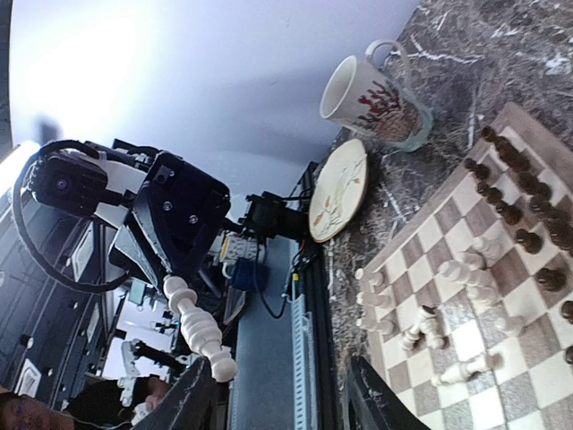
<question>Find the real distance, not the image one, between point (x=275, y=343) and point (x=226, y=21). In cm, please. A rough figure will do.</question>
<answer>About 70cm</answer>
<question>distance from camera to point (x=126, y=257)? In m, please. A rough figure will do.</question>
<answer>About 0.21m</answer>
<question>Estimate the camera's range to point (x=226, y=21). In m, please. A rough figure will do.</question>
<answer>About 0.56m</answer>
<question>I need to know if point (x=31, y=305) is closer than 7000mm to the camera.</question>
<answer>Yes</answer>
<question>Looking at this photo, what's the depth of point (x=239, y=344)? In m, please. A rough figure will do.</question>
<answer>About 0.87m</answer>
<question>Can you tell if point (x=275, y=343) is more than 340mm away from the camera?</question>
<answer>Yes</answer>
